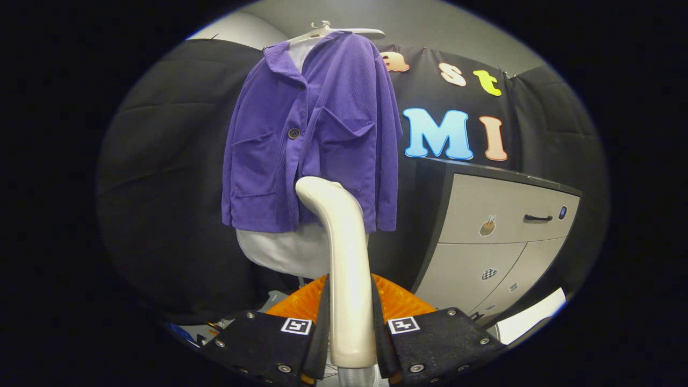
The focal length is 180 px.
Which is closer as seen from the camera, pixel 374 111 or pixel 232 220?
pixel 374 111

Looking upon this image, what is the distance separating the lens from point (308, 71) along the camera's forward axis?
0.902ft

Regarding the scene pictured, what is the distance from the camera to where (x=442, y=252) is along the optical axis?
12.06 inches

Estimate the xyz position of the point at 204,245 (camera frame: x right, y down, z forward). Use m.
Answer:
(-0.762, 0.271, 0.663)

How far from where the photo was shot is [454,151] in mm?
729

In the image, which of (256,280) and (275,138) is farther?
(256,280)

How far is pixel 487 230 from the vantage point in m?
0.263

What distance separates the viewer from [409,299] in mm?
93

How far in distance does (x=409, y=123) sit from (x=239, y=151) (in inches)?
30.09

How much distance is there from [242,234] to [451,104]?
43.81 inches

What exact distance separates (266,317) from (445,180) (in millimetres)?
300

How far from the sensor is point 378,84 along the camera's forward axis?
0.919 ft

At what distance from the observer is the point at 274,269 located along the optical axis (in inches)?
15.20

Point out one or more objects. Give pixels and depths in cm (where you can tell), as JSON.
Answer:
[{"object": "white garment", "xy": [285, 250], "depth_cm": 35.2}, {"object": "white hanger", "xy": [367, 33]}, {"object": "purple corduroy jacket", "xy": [317, 140], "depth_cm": 28.2}, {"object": "cream-white garment steamer", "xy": [344, 258], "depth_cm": 12.1}, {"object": "grey cabinet", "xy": [505, 226]}]

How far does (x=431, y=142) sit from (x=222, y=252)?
51.17 inches

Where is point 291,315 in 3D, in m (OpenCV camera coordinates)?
(-0.034, 0.076, 0.076)

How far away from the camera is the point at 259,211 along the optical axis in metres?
0.341

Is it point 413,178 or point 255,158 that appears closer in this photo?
point 255,158
